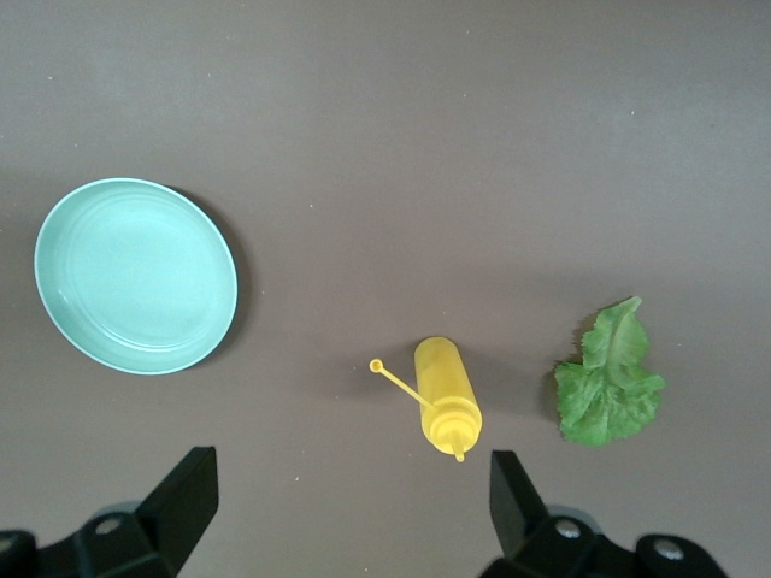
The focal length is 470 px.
Input: In a mirrored copy of this image, which would be further right, the yellow squeeze bottle @ (451,416) or the leaf?
Output: the yellow squeeze bottle
Input: If this shot were printed on clear film and looked at from the back, would the yellow squeeze bottle @ (451,416) appear on the left or right of the leaf?
Output: right
